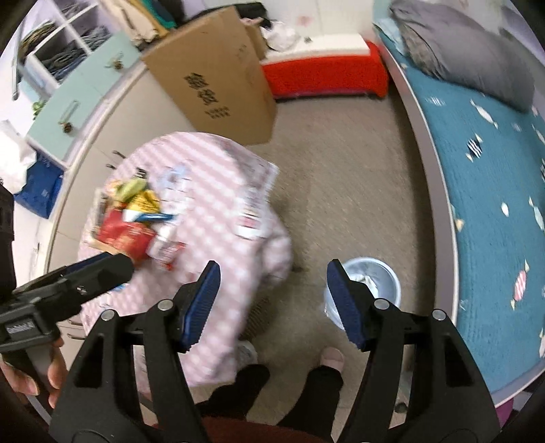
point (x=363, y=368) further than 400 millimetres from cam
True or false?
true
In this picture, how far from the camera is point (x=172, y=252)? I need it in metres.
roughly 0.287 metres
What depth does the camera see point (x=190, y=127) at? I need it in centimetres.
roughly 118.8 centimetres
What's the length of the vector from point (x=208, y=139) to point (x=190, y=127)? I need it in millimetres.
roughly 989 millimetres
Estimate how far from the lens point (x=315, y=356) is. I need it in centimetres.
roughly 73.3 centimetres
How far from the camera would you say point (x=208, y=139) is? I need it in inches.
roughly 14.7 inches
